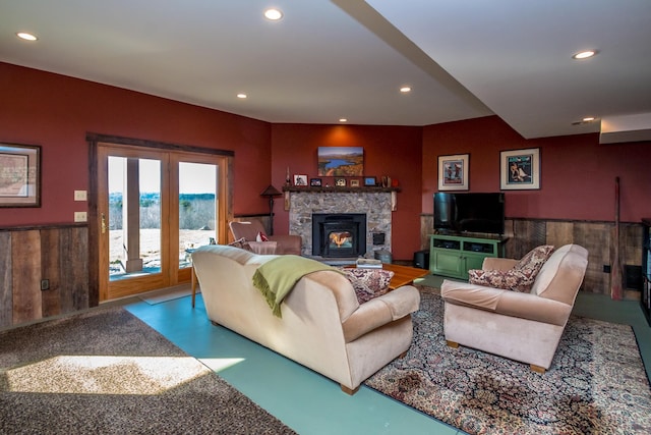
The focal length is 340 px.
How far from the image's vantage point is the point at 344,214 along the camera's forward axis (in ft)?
21.9

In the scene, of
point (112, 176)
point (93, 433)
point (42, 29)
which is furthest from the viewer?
point (112, 176)

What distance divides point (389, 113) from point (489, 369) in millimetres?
4265

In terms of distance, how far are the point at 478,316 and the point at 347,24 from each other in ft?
8.73

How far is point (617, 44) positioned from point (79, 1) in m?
3.77

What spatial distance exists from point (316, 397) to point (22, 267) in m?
3.59

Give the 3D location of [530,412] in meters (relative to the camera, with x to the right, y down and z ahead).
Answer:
(1.30, 1.23, 2.19)

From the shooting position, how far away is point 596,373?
268cm

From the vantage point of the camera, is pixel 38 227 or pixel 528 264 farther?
pixel 38 227

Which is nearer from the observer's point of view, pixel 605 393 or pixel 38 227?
pixel 605 393

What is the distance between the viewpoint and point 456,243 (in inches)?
225

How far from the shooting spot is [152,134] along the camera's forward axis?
484 cm

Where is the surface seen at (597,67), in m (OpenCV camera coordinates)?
(2.12, -1.17, 2.69)

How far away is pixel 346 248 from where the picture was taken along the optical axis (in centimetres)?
675

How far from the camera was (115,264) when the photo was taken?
182 inches

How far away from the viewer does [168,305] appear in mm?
4348

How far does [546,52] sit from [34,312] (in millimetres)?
5490

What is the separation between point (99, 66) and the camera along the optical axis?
3791 mm

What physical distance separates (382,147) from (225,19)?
4.40 metres

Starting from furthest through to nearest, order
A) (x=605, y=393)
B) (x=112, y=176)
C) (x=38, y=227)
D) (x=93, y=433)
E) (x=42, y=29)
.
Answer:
(x=112, y=176) → (x=38, y=227) → (x=42, y=29) → (x=605, y=393) → (x=93, y=433)

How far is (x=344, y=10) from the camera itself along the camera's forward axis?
261cm

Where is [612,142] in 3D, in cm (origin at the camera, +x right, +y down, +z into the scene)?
(397, -104, 477)
